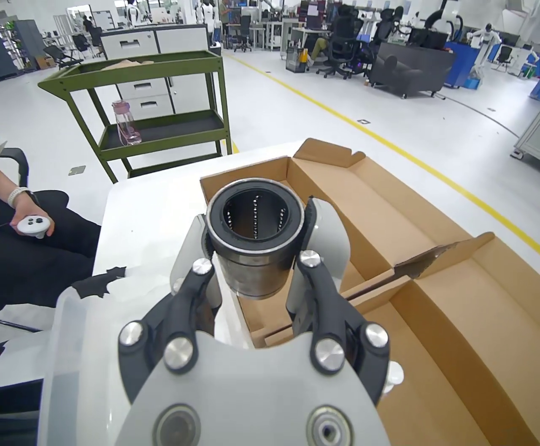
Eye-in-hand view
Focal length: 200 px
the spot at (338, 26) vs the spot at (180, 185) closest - the spot at (180, 185)
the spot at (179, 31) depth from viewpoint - 126.8 cm
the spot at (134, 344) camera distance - 6.2 cm
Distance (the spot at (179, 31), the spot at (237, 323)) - 176.7 cm
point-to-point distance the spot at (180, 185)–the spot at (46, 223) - 35.6 cm
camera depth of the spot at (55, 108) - 253.1 cm
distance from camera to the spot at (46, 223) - 48.4 cm
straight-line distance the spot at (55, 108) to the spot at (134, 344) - 402.9 cm
